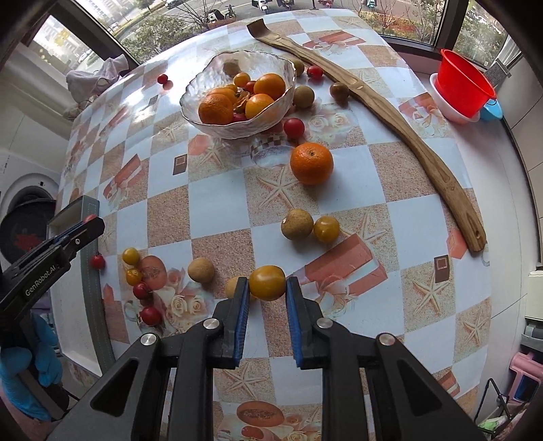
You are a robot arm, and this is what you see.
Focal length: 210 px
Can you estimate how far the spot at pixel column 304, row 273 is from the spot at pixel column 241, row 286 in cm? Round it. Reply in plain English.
9 centimeters or so.
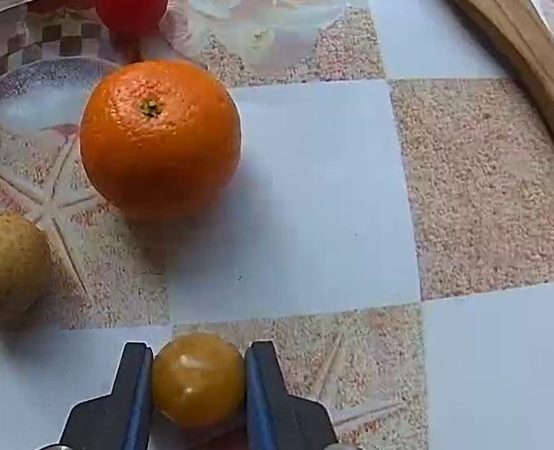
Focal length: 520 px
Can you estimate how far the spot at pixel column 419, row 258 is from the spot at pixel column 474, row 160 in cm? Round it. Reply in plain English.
3 centimeters or so.
